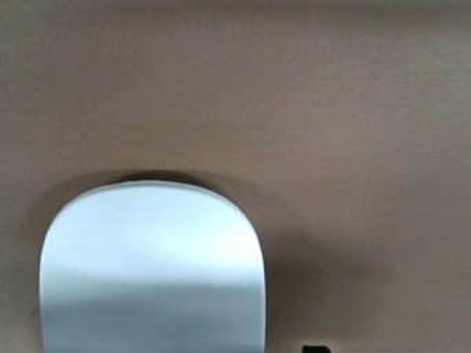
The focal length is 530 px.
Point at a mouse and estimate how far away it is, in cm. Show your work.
Pixel: (154, 264)
Opposite edges: (41, 326), (264, 326)
Apparent size = 264 − 41 = 223 px
Actual size ≈ 5.9 cm
Depth = focal length × actual size ÷ apparent size = 530 × 5.9 ÷ 223 = 14.0 cm
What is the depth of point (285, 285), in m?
0.151
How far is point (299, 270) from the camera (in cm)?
14.8
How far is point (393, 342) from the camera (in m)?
0.160
